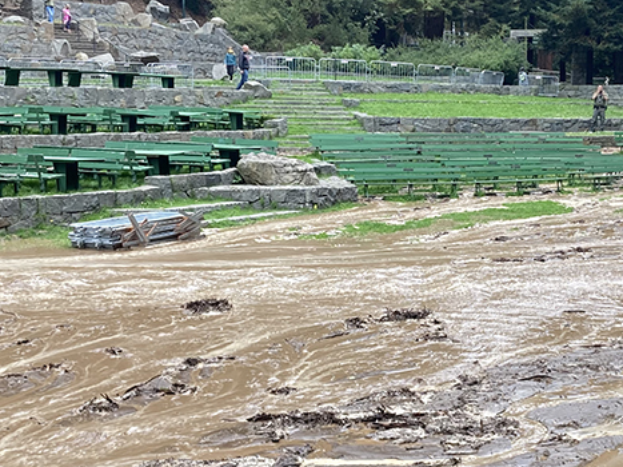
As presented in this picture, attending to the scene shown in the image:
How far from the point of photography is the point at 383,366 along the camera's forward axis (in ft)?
34.8

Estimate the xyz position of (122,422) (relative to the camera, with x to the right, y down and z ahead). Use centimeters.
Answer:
(-153, 156, 901)

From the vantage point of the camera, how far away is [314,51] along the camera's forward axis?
53376mm

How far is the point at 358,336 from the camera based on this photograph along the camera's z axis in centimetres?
1175

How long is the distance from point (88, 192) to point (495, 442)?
12825mm

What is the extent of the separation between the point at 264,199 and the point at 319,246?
13.2ft

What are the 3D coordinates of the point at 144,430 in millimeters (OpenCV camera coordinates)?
(-1314, 1589, 8783)

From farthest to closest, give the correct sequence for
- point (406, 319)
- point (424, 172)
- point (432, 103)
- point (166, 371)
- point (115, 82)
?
point (432, 103), point (115, 82), point (424, 172), point (406, 319), point (166, 371)

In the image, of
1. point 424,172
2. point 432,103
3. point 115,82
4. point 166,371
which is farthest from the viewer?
point 432,103

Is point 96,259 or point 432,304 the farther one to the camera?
point 96,259

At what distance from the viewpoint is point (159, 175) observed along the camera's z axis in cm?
2259

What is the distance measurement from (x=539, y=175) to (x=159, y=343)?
1645 centimetres

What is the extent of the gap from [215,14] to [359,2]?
8500 millimetres

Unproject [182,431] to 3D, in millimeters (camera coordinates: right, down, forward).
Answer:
(-1016, 1598, 8724)

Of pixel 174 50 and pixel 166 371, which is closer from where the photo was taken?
pixel 166 371

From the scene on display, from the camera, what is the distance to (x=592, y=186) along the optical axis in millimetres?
25684

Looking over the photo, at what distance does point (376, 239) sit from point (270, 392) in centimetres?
890

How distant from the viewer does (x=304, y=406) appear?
9.33 meters

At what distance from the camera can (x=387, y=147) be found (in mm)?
28429

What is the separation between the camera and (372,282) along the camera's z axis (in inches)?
585

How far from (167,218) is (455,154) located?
11661mm

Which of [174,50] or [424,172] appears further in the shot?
[174,50]

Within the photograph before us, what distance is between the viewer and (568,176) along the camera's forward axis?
26233 mm
